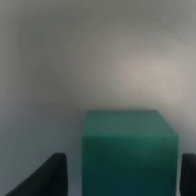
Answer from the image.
**how far left right up down to get on the teal cube at x=129, y=153**
Right 0.1 centimeters; up 1.3 centimeters.

